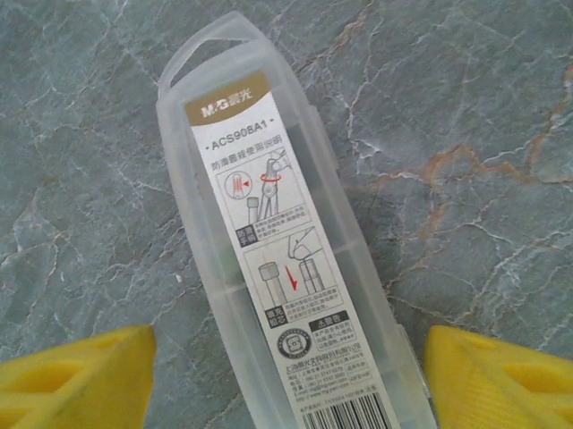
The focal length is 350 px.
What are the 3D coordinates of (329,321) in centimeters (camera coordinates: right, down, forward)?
(1.0, 2.8, 8.8)

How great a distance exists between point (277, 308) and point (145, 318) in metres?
0.05

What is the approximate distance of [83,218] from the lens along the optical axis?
122 millimetres

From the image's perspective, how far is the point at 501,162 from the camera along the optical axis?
0.331 feet

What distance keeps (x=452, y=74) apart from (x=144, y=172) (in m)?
0.10

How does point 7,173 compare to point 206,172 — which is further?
point 7,173

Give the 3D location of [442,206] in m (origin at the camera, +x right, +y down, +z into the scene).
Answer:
(0.045, -0.001, 0.103)

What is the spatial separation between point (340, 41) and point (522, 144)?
0.205 feet

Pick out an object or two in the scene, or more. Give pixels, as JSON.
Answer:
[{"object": "clear case", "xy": [268, 206]}]

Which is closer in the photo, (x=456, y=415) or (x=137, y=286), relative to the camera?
(x=456, y=415)

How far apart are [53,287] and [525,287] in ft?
0.50

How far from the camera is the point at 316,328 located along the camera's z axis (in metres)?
0.09

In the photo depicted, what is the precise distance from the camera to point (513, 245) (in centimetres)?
9.9

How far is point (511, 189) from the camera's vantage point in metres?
0.10

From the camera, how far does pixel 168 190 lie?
0.12 metres

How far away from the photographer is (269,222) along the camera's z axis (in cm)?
9.1

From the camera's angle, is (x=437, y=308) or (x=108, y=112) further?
(x=108, y=112)

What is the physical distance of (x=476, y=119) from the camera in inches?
4.04
